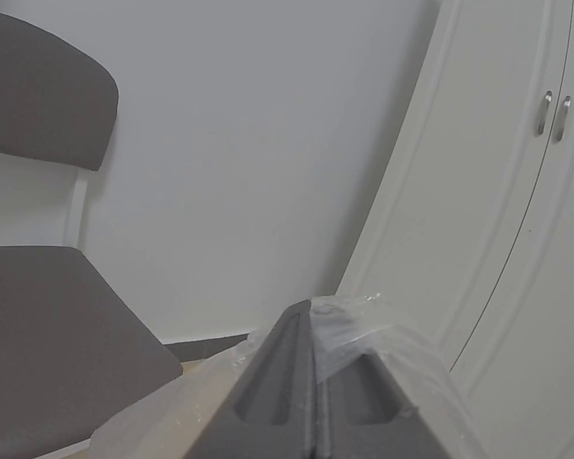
Going by depth from the camera, is the spot at (150,257) the nearer one relative to the spot at (63,100)? (Y/N)
N.

How much farther than the spot at (122,259) is the spot at (347,153) from the camera? [inches] No need to be exact.
12 inches.

What's the distance from my viewpoint to the spot at (425,153)? [inches] No need to be exact.
29 inches.

